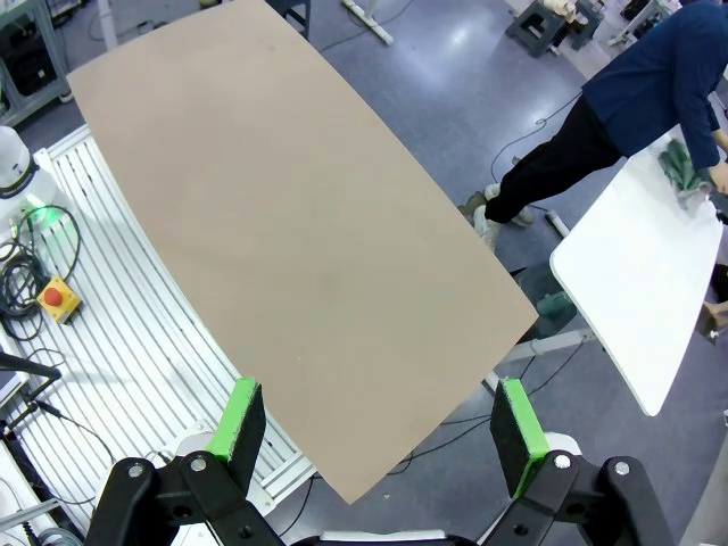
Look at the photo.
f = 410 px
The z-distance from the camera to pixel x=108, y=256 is 0.819m.
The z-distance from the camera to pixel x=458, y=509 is 1.596m.
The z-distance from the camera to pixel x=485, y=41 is 2.601m.
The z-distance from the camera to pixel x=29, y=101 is 1.416m.
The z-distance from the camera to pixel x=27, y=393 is 0.642m.
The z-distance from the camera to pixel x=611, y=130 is 1.152m.
